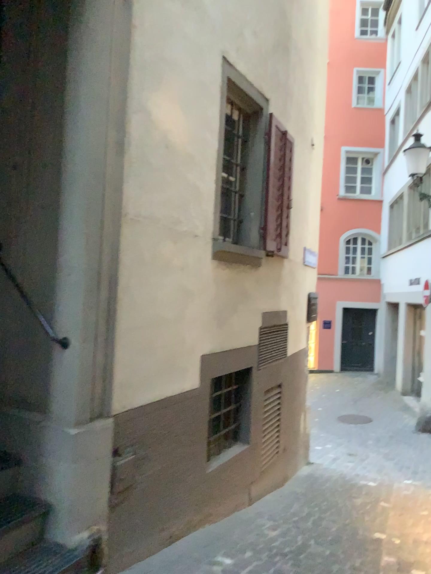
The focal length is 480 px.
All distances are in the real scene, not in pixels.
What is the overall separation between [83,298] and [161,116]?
4.13ft

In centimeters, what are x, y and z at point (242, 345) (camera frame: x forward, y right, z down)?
(409, 24, 55)

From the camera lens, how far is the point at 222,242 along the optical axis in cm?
372

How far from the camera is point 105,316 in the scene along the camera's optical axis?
2539 mm

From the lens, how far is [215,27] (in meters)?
3.50

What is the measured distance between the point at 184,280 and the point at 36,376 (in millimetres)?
1138

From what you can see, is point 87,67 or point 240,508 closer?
point 87,67

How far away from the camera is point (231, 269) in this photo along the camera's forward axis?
388cm

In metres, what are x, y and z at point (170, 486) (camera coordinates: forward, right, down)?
(3.16, -0.29, 1.36)

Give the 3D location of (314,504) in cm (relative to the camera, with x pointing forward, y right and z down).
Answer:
(469, 98, 220)

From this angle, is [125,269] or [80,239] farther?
[125,269]

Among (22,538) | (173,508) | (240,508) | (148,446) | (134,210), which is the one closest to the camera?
(22,538)

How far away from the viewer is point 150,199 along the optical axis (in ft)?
9.36

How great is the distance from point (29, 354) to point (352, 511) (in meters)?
3.63

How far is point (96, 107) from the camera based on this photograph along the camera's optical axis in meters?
2.44

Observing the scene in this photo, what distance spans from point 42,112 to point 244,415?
2905 millimetres

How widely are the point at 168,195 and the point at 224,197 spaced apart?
0.95 metres

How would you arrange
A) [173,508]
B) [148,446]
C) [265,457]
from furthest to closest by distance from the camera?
[265,457]
[173,508]
[148,446]

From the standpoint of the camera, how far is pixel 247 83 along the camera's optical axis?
4023mm

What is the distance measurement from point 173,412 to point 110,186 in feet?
5.03

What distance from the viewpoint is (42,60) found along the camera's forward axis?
103 inches

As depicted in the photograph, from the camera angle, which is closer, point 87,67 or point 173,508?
point 87,67

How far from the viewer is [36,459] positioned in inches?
94.3
